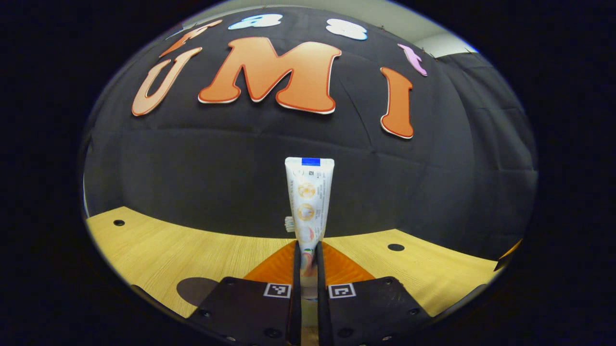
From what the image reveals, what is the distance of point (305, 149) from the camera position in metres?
0.40

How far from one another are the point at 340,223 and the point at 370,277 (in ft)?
1.39

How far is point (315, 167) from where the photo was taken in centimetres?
11.7

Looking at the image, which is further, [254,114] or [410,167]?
[410,167]

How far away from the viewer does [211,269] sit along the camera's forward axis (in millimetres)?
220

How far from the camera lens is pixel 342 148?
1.401 feet

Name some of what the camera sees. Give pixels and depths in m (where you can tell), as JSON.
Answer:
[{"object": "toothbrush", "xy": [289, 224]}, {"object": "toothpaste", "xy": [308, 196], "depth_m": 0.120}]

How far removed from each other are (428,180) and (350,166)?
459 millimetres

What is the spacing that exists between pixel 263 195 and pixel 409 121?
1.962 ft

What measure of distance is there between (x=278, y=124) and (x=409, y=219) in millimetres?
702

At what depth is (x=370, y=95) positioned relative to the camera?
0.41 meters

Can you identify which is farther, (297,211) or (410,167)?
(410,167)

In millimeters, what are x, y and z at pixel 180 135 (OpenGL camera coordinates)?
(-352, 128, -308)

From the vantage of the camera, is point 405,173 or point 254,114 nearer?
point 254,114

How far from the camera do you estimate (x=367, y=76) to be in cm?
39.5

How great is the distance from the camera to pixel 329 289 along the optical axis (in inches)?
2.41

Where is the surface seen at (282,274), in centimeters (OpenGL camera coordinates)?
(-1.6, -7.4, -8.2)

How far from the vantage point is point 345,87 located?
1.275 feet
